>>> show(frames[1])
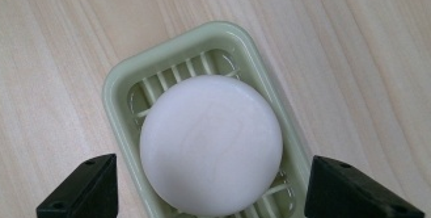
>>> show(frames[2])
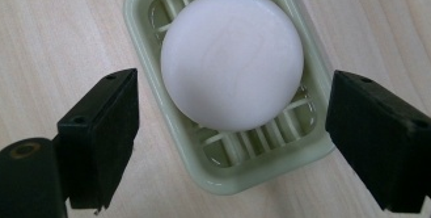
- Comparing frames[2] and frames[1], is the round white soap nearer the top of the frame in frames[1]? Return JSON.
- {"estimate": "no"}
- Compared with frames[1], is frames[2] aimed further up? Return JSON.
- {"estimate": "no"}
